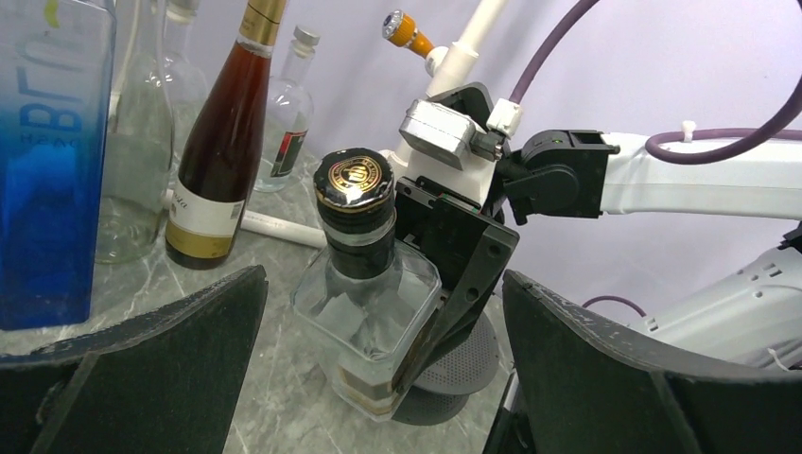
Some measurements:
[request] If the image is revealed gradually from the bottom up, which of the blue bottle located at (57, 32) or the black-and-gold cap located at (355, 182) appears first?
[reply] the black-and-gold cap
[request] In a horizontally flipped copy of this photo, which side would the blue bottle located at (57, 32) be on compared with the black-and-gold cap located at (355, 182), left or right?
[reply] right
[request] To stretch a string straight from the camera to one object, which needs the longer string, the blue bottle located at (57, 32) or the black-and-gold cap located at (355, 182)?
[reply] the blue bottle
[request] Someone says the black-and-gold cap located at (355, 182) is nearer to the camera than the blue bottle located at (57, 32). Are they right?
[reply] yes
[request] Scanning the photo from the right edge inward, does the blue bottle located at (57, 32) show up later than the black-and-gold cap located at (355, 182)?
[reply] yes
